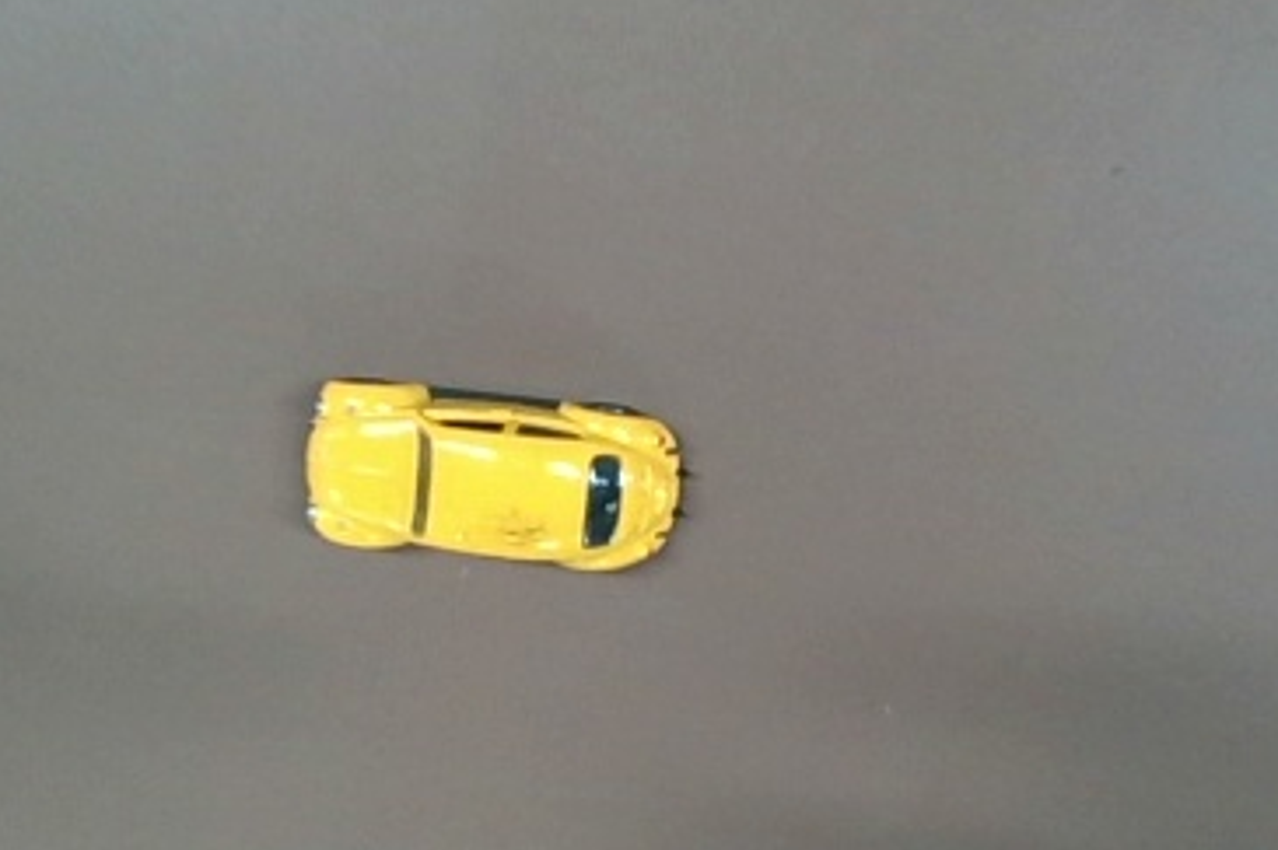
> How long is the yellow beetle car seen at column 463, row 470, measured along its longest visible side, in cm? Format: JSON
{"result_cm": 10.4}
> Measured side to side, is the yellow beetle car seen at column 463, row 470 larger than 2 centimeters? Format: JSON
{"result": true}
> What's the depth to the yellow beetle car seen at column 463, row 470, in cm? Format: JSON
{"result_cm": 36.9}
